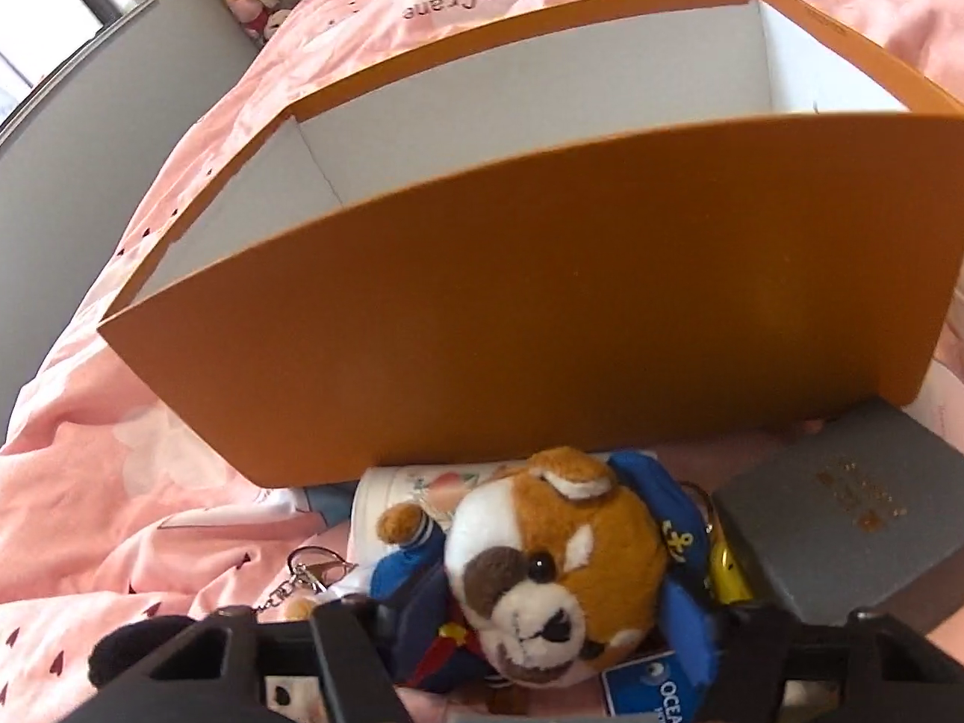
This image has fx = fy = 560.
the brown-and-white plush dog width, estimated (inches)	2.0
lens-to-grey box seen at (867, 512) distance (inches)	5.5
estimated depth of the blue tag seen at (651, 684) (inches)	6.5
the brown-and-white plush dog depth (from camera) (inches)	5.0
